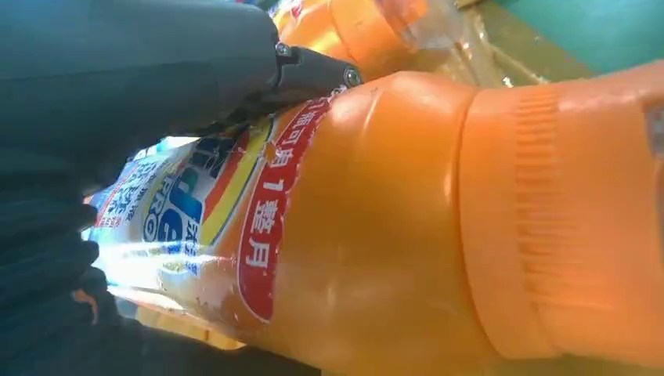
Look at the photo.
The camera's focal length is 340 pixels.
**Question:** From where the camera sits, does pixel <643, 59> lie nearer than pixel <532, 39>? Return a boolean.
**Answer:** True

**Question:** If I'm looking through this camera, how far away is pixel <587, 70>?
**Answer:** 136 millimetres.

